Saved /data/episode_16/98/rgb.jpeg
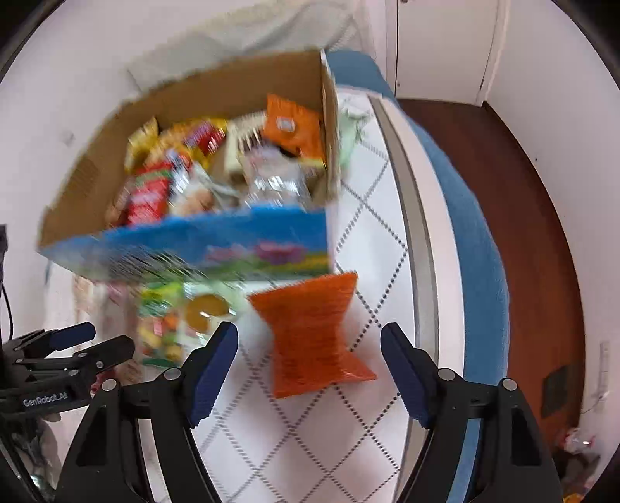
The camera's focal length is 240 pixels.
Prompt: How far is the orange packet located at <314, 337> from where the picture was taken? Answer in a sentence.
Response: The camera sees the orange packet located at <314, 337> at a depth of 165 mm.

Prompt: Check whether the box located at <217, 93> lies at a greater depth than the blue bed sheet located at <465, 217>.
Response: Yes

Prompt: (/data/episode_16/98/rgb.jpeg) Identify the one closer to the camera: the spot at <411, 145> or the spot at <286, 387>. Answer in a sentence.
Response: Of the spot at <411, 145> and the spot at <286, 387>, the lower depth value goes to the spot at <286, 387>.

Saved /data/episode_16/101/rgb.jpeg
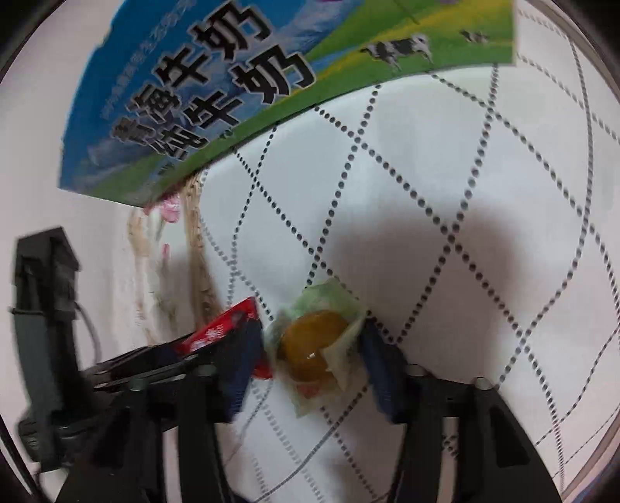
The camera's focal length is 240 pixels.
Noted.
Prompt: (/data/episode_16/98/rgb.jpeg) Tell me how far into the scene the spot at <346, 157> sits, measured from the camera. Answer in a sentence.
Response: The spot at <346, 157> sits 239 mm from the camera.

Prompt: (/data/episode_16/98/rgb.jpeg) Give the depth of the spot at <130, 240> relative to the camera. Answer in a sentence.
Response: Looking through the camera, the spot at <130, 240> is about 122 mm away.

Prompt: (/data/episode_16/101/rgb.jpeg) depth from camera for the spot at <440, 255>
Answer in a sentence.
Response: Seen from the camera, the spot at <440, 255> lies at a depth of 92 mm.

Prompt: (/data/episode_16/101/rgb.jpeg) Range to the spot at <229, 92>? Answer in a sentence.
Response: The depth of the spot at <229, 92> is 106 mm.

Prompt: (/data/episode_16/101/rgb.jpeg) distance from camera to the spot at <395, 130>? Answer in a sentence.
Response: The camera is separated from the spot at <395, 130> by 102 mm.

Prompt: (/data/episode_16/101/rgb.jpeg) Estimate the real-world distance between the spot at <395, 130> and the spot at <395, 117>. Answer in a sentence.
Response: The actual distance between the spot at <395, 130> and the spot at <395, 117> is close to 9 mm.

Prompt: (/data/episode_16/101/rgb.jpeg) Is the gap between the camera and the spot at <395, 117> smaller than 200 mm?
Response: Yes

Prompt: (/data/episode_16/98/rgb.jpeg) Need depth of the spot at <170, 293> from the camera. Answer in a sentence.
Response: The distance between the lens and the spot at <170, 293> is 210 mm.

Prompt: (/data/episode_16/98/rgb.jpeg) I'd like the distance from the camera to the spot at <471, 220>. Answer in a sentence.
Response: In camera coordinates, the spot at <471, 220> has a depth of 193 mm.

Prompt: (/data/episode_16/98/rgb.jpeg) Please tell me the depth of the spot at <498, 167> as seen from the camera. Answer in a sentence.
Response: Relative to the camera, the spot at <498, 167> sits at a depth of 1092 mm.

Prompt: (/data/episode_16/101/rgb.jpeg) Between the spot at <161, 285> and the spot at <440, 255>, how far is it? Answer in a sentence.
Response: The real-world distance between the spot at <440, 255> and the spot at <161, 285> is approximately 277 mm.

